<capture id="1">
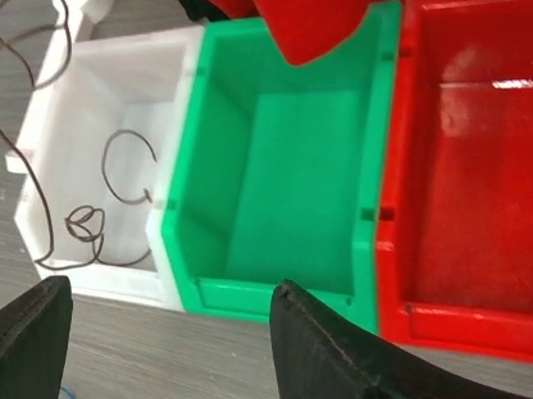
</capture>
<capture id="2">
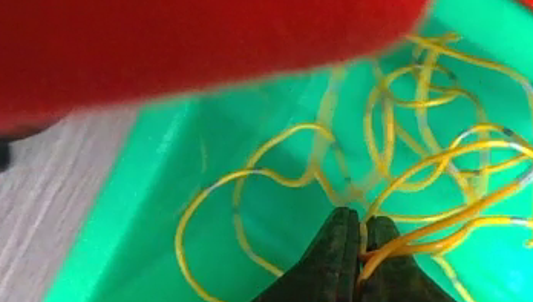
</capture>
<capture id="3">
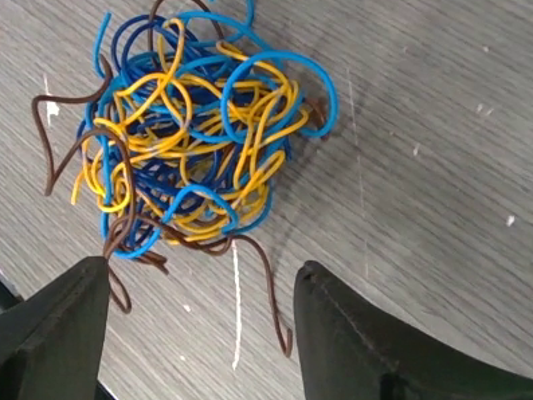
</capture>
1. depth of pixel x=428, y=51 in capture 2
18.5 centimeters
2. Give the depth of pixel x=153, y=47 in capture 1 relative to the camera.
37.6 centimeters
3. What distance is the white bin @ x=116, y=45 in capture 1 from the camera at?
38.5 centimeters
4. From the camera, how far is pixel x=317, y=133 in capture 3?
18.5 centimeters
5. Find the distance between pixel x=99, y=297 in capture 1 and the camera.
37.5 centimeters
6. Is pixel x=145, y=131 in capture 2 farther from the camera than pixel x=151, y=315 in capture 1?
no
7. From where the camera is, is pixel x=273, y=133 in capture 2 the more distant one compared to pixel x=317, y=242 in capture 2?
yes
